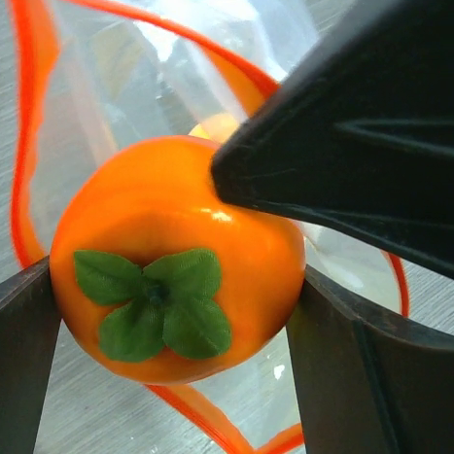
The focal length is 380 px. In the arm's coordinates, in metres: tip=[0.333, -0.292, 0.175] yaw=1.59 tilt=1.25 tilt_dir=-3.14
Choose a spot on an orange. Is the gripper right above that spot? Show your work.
Orange: pixel (176, 221)
Spot straight below the gripper: (170, 265)
Error right in the picture ≈ -0.001 m
Error up in the picture ≈ -0.001 m
Picture right, in the arm's axes = (cos(yaw), sin(yaw)) = (cos(1.59), sin(1.59)) = (-0.019, 1.000)
Picture up, in the arm's axes = (-sin(yaw), cos(yaw)) = (-1.000, -0.019)
Move = error right · picture right + error up · picture up = -0.001 · (-0.019, 1.000) + (-0.001) · (-1.000, -0.019) = (0.001, -0.001) m
Goal = tip + move = (0.333, -0.292) + (0.001, -0.001) = (0.334, -0.293) m
Distance to move = √(0.001² + (-0.001)²) = 0.001 m
Lined up (within 0.02 m)? 0.001 < 0.02, so yes
